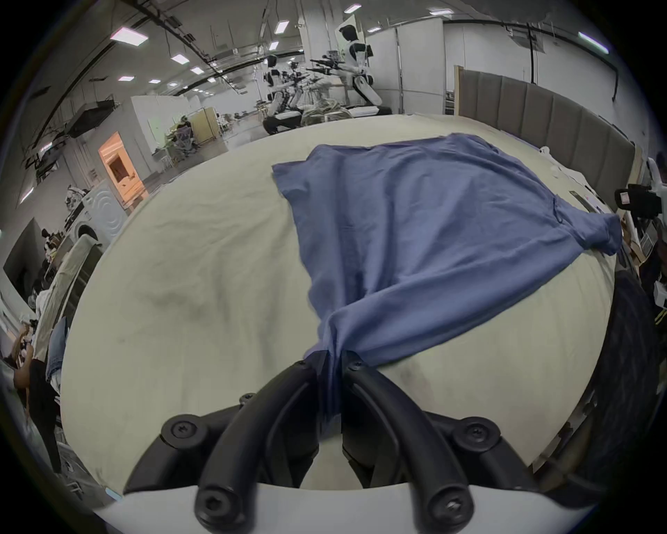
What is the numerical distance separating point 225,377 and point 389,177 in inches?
12.72

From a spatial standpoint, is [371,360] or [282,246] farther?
[282,246]

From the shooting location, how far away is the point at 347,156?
1.159 feet

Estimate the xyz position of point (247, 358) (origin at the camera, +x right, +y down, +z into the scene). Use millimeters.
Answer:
(-74, 78, 148)

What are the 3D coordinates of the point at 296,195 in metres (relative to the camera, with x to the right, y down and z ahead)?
(-0.058, -0.111, 0.286)

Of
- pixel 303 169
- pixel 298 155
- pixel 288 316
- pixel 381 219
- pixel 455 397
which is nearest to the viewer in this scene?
pixel 455 397

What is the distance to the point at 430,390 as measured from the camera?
0.410 feet

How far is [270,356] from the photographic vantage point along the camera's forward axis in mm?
149

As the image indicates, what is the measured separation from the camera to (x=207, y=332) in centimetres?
16.5

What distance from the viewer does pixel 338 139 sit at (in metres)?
0.514

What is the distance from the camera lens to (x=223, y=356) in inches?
5.87

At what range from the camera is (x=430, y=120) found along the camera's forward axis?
0.721 meters

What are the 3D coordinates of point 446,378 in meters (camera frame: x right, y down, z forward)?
(0.091, 0.089, 0.127)

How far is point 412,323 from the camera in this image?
0.131 meters

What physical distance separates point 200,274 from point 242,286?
0.078 meters

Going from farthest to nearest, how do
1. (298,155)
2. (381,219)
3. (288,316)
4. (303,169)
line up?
(298,155) > (303,169) > (381,219) > (288,316)

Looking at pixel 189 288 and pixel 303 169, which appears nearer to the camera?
pixel 189 288

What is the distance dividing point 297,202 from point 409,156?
226 mm

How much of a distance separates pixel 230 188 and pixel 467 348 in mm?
493

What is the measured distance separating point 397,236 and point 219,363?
21.9cm

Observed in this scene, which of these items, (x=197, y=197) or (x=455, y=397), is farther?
(x=197, y=197)

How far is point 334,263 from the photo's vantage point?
188 mm
